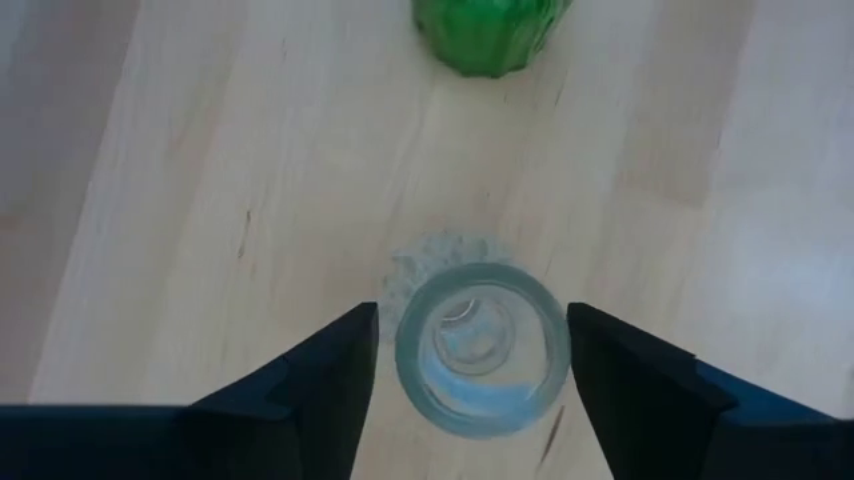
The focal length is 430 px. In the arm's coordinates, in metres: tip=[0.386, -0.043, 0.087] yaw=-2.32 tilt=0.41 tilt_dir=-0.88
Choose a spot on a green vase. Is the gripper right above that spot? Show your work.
Green vase: pixel (485, 34)
Where the gripper would land: (442, 296)
Gap right in the image: about 0.014 m
Gap up in the image: about 0.106 m
Image right, in the arm's axes = (cos(yaw), sin(yaw)) = (cos(-2.32), sin(-2.32)) = (-0.681, -0.732)
Image up, in the arm's axes = (-sin(yaw), cos(yaw)) = (0.732, -0.681)
Move = gap right * image right + gap up * image up = 0.014 * (-0.681, -0.732) + 0.106 * (0.732, -0.681) = (0.068, -0.082) m
New position = tip + move = (0.386, -0.043) + (0.068, -0.082) = (0.454, -0.125) m
Length of the move = sqrt(0.068^2 + (-0.082)^2) = 0.107 m
Lined up (within 0.02 m)? 0.107 >= 0.02, so no
